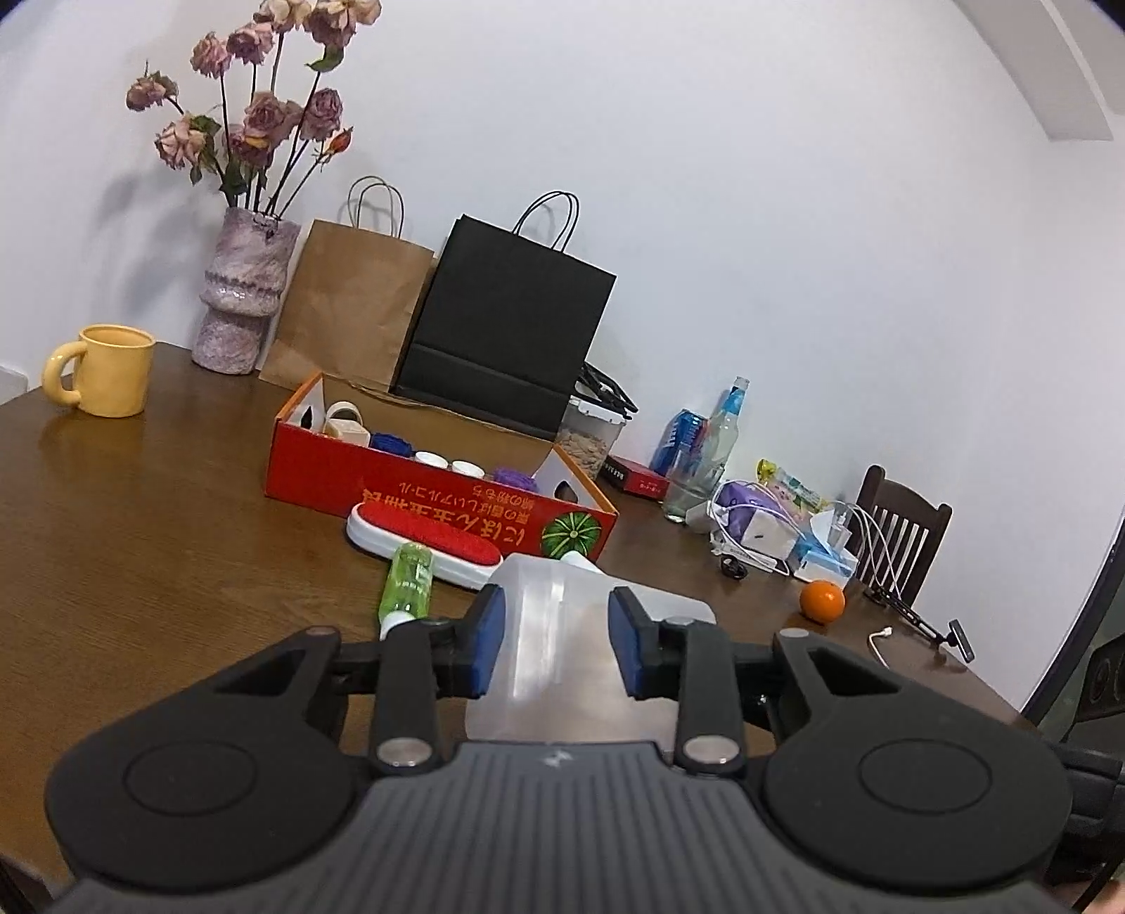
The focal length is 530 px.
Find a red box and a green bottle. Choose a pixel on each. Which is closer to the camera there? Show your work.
Red box: at (436, 484), depth ≈ 44.7 cm
Green bottle: at (406, 576), depth ≈ 34.4 cm
Comparison: 34.4 < 44.7
Closer to the camera: green bottle
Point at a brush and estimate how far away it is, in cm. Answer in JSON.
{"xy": [421, 538], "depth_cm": 40.1}
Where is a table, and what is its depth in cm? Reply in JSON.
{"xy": [141, 562], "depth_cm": 25.8}
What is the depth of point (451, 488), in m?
0.452
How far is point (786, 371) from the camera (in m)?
1.022
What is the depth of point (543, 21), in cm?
66.6
